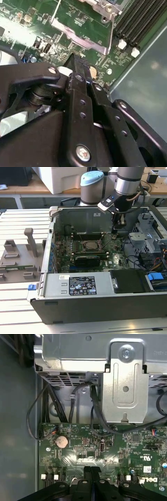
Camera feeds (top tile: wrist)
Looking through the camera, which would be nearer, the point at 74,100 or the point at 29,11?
the point at 74,100

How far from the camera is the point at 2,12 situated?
192mm

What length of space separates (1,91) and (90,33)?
0.165m

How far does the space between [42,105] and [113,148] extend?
0.166 ft

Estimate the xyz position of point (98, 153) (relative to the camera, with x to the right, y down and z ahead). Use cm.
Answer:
(0.6, 3.0, 7.9)

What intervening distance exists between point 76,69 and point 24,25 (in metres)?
0.106

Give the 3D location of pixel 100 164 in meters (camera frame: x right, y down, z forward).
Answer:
(0.006, 0.032, 0.074)

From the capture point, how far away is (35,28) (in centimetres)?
20.6

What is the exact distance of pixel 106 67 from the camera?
0.247 metres

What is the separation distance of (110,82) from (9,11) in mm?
161

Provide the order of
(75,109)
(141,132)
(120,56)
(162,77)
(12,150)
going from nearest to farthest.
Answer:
(12,150), (75,109), (141,132), (162,77), (120,56)

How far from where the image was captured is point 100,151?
0.081 m

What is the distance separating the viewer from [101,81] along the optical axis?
25.6 cm

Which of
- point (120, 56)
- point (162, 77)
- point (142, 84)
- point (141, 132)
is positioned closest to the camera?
point (141, 132)

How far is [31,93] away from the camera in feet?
0.350

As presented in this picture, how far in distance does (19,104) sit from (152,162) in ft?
0.264

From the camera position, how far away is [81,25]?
0.697 ft

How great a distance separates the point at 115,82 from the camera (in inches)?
10.16

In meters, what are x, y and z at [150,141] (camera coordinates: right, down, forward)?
(0.038, 0.033, 0.106)

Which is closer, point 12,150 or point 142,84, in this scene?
point 12,150

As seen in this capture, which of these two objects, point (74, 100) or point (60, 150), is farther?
point (74, 100)

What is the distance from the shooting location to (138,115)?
0.123 m

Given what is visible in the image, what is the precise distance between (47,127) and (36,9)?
0.531ft
